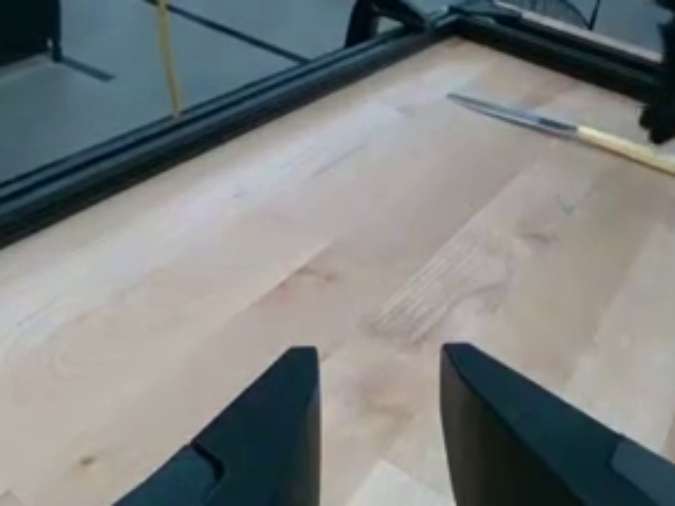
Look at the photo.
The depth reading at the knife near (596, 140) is 61.4 centimetres.
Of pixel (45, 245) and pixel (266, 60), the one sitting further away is pixel (266, 60).
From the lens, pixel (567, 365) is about 38.0 centimetres away.
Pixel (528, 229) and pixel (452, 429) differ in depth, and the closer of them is pixel (452, 429).
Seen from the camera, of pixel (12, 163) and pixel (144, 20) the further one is pixel (144, 20).
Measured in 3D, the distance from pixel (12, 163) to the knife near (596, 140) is 172.3 centimetres.
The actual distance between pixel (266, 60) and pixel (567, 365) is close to 260.6 centimetres.
